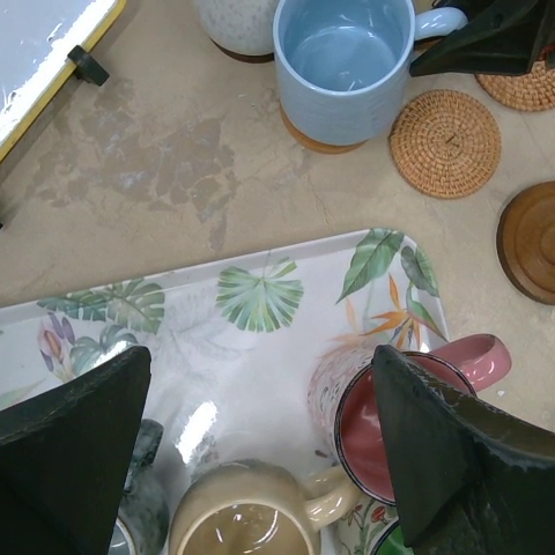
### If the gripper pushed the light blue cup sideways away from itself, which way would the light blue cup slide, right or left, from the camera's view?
right

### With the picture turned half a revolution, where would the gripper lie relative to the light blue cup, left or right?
right

